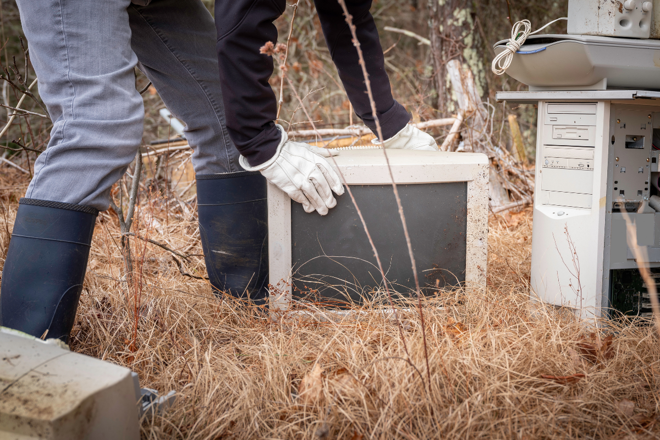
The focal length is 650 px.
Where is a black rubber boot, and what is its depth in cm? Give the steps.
Pixel: (234, 234)
Endpoints: (227, 172), (243, 297)
Span in the image = √((243 − 227)² + (297 − 172)²) = 126 px
True span ≈ 25.5 cm
Distance = focal length × true span / span in the image = 650 × 25.5 / 126 = 131.5 cm
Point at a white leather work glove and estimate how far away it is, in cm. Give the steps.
Pixel: (302, 174)
Endpoints: (241, 155), (340, 194)
Span in the image = √((340 − 241)² + (194 − 155)²) = 106 px
True span ≈ 19.7 cm
Distance = focal length × true span / span in the image = 650 × 19.7 / 106 = 120.8 cm
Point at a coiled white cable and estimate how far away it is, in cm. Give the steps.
Pixel: (515, 44)
Endpoints: (492, 70), (562, 16)
Span in the image = √((562 − 492)² + (70 − 16)²) = 88 px
True span ≈ 16.9 cm
Distance = focal length × true span / span in the image = 650 × 16.9 / 88 = 124.8 cm
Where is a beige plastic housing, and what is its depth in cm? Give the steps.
Pixel: (379, 174)
Endpoints: (270, 234), (488, 182)
Span in the image = √((488 − 270)² + (234 − 182)²) = 224 px
True span ≈ 42.6 cm
Distance = focal length × true span / span in the image = 650 × 42.6 / 224 = 123.6 cm
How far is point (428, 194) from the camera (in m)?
1.224
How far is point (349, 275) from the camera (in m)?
1.255
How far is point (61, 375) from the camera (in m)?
0.842
